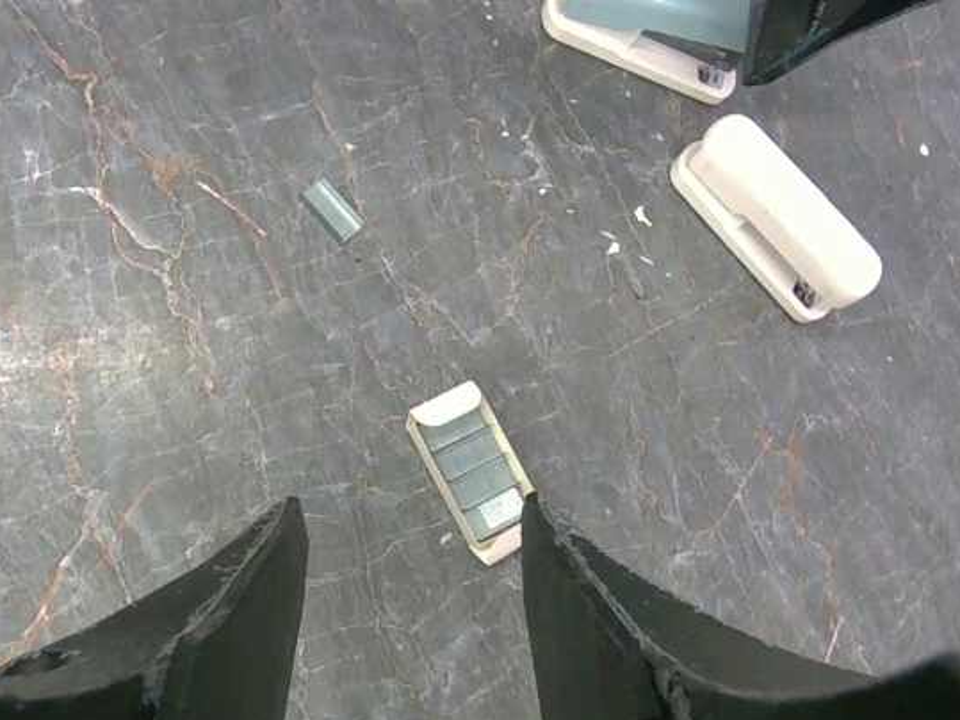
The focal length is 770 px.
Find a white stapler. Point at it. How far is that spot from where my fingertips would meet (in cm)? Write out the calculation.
Where the fingertips would meet: pixel (411, 517), depth ~ 15.0 cm
White stapler: pixel (804, 250), depth ~ 34.6 cm
Forward = object depth - fingertip depth = 34.6 - 15.0 = 19.6 cm
Right of the fingertips ~ 17.5 cm
Down from the fingertips ~ -9.8 cm
Total distance = sqrt(forward**2 + right**2 + down**2) = sqrt(19.6**2 + 17.5**2 + (-9.8)**2) = 28.0 cm
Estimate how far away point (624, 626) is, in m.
0.09
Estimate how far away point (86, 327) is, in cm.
28.0
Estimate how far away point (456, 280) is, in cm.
32.9
